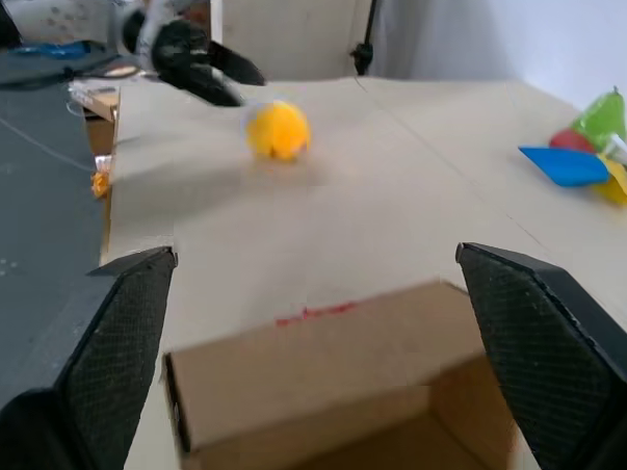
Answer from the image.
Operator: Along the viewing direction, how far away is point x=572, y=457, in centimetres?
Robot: 6.5 centimetres.
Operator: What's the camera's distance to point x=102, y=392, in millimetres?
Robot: It's about 62 millimetres away.
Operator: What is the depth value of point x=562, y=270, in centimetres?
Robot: Estimated at 7.5 centimetres.
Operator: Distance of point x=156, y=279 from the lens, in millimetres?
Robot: I'd estimate 90 millimetres.
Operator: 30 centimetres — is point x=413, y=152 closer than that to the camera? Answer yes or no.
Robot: No
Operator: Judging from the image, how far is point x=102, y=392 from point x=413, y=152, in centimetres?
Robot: I get 54.5 centimetres.
